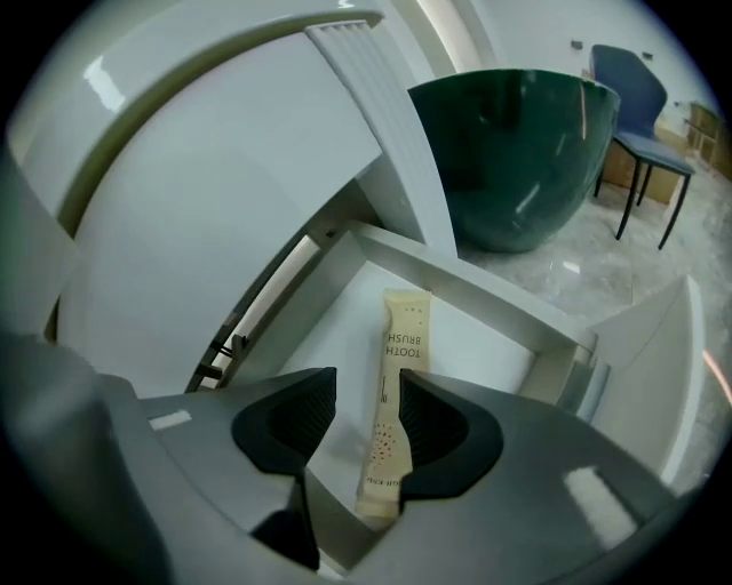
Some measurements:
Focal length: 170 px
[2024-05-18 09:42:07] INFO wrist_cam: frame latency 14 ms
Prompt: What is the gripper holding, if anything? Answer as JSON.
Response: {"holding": null}

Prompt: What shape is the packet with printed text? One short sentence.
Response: It is a long, narrow rectangle.

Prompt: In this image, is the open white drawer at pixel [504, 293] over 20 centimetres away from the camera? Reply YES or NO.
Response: NO

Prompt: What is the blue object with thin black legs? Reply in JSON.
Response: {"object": "chair"}

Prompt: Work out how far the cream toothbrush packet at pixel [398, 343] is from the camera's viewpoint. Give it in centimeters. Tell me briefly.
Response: Looks like 14.9 centimetres.

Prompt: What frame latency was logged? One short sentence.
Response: The logged frame latency was 14 ms.

